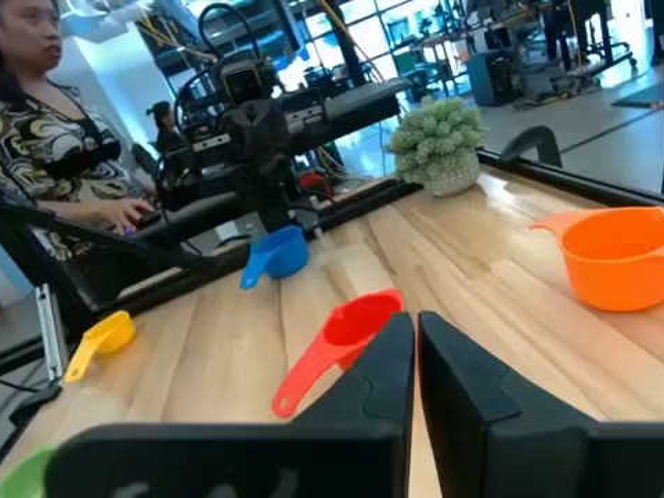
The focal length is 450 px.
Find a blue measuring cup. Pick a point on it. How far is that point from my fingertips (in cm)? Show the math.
Where the fingertips would meet: at (418, 327), depth ≈ 10.9 cm
Blue measuring cup: at (278, 253), depth ≈ 62.8 cm
Forward = object depth - fingertip depth = 62.8 - 10.9 = 51.9 cm
Right of the fingertips ≈ -14.5 cm
Down from the fingertips ≈ -1.4 cm
Straight-line distance = sqrt(forward^2 + right^2 + down^2) = sqrt(51.9^2 + (-14.5)^2 + (-1.4)^2) = 53.9 cm
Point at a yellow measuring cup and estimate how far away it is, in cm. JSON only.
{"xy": [109, 334], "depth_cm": 63.0}
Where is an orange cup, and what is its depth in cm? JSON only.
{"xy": [620, 242], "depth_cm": 37.8}
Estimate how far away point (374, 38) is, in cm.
503.3
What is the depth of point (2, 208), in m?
0.637
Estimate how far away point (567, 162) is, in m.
2.972
